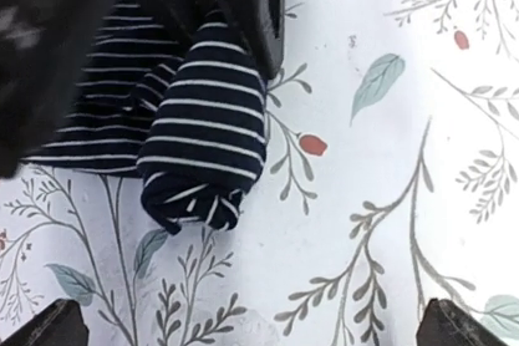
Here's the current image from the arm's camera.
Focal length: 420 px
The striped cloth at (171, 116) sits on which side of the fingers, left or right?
Looks like left.
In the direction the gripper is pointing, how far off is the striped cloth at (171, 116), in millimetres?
54 millimetres.
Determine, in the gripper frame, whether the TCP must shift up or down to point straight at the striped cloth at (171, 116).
It's up.
